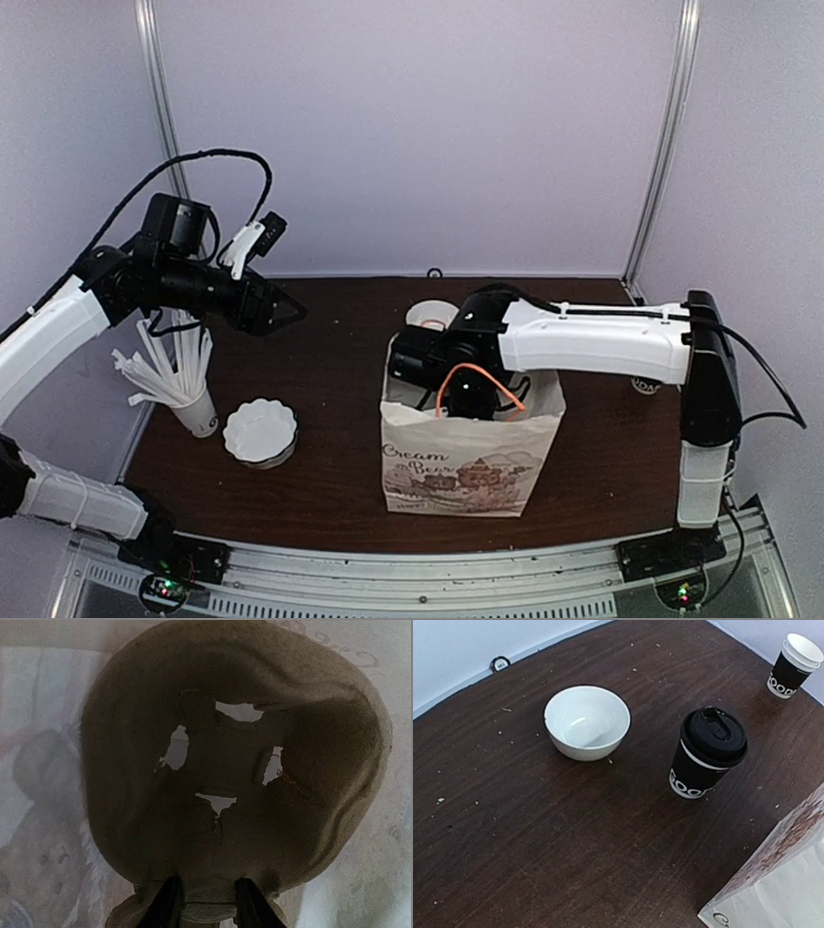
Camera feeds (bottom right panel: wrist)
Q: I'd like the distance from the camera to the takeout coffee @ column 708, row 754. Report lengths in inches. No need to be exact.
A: approximately 14 in
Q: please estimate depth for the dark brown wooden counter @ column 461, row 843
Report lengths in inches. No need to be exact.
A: approximately 15 in
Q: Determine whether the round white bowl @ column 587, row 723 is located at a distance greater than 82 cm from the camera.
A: no
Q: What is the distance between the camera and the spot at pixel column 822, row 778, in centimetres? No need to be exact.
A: approximately 52 cm
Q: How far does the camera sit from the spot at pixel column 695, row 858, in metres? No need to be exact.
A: approximately 0.41 m
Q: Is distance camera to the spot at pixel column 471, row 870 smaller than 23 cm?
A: no
